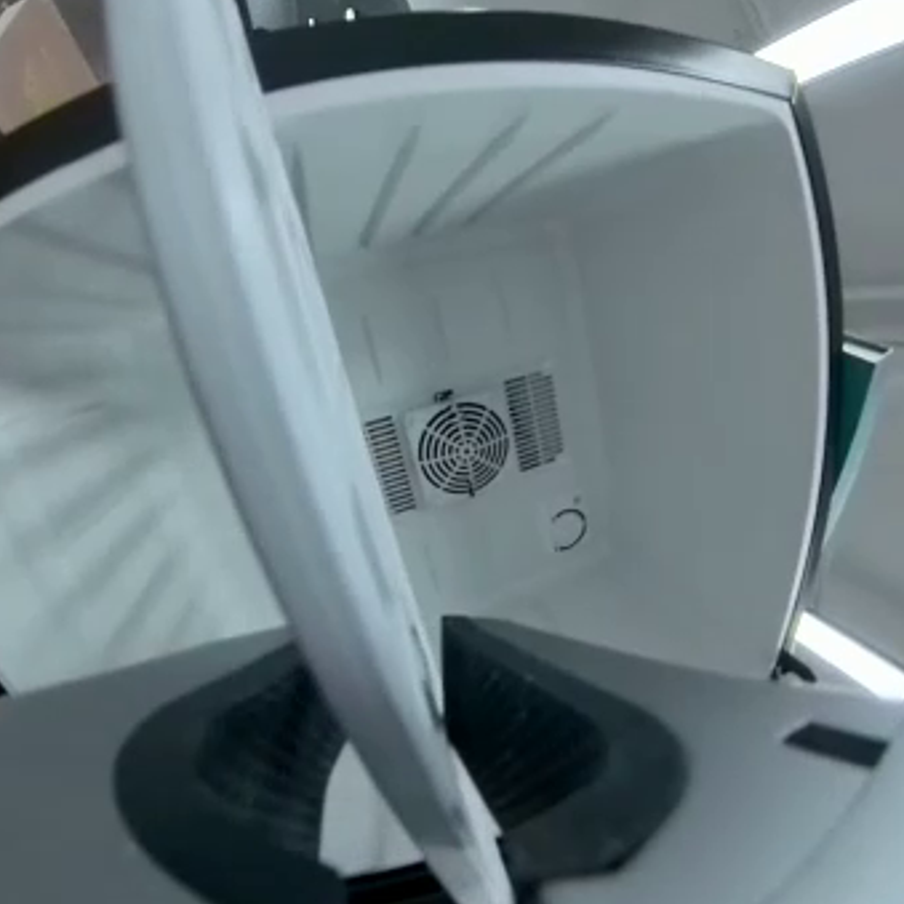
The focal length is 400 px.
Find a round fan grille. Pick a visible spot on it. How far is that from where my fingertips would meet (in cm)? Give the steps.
Where the fingertips would meet: at (428, 606), depth ≈ 11.0 cm
Round fan grille: at (462, 449), depth ≈ 32.9 cm
Forward = object depth - fingertip depth = 32.9 - 11.0 = 21.9 cm
Right of the fingertips ≈ 4.3 cm
Down from the fingertips ≈ -3.0 cm
Total distance = √(forward² + right² + down²) = √(21.9² + 4.3² + (-3.0)²) = 22.5 cm
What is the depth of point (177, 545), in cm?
28.3
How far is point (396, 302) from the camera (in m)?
0.30
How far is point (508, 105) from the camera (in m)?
0.11
